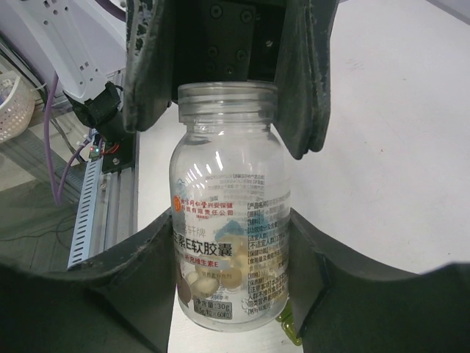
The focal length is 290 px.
### Along the viewing direction, how far away is the bottle at pixel (230,191)?
Options: 26 millimeters | 51 millimeters | 14 millimeters | 99 millimeters
99 millimeters

### Could you tell me the width of the bottle at pixel (230,191)?
Options: 45 millimeters | 75 millimeters
45 millimeters

### how big is the bottle at pixel (230,191) lengthwise
Options: 332 millimeters | 639 millimeters | 90 millimeters | 173 millimeters
90 millimeters

